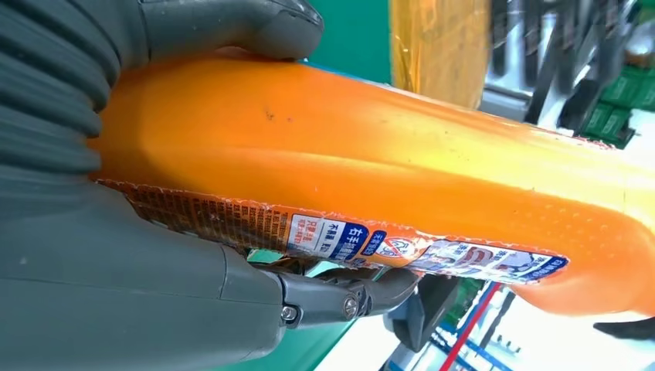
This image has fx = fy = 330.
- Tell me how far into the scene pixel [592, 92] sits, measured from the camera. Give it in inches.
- 67.8 in
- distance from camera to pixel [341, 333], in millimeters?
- 781 mm
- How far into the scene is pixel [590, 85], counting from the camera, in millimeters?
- 1711 mm
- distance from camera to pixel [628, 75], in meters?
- 3.001 m
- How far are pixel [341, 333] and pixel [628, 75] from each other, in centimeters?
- 376.7 cm
